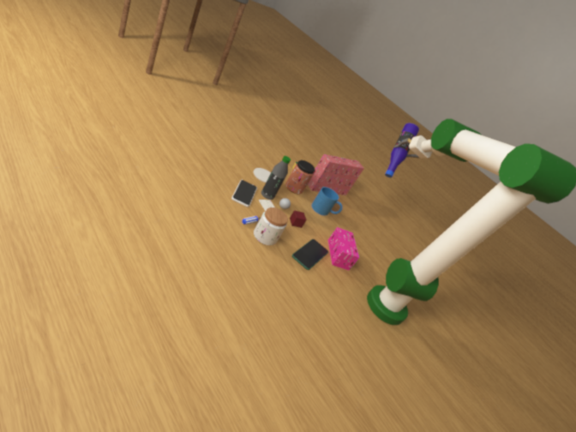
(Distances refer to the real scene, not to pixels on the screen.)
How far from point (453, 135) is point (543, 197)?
38.4 cm

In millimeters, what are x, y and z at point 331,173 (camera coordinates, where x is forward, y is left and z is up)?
(1625, -186, 182)

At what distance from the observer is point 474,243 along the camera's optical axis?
1.016m

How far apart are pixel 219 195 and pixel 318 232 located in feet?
1.308

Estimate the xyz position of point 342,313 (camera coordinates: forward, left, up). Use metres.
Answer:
(1.167, -0.168, -0.299)

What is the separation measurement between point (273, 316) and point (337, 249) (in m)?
0.392

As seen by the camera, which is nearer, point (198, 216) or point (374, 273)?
point (198, 216)

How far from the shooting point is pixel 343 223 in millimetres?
1571

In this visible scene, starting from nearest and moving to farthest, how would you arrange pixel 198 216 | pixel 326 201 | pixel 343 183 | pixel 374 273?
pixel 198 216
pixel 374 273
pixel 326 201
pixel 343 183

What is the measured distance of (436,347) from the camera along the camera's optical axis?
1244mm

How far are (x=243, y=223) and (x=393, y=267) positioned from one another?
20.10 inches

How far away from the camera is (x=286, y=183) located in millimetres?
1577

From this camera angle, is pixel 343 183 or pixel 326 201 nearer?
pixel 326 201

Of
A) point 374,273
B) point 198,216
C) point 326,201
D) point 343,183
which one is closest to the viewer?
point 198,216

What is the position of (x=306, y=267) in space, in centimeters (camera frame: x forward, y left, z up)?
(124.1, -6.1, -17.0)

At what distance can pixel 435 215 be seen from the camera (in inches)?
81.02

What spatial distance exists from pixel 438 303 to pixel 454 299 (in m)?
0.115

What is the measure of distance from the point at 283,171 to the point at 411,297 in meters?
0.614

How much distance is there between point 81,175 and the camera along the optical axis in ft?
3.649

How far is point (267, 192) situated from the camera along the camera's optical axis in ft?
4.725

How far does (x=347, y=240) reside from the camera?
1.354 meters

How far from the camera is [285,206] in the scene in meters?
1.425

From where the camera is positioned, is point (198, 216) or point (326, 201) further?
point (326, 201)
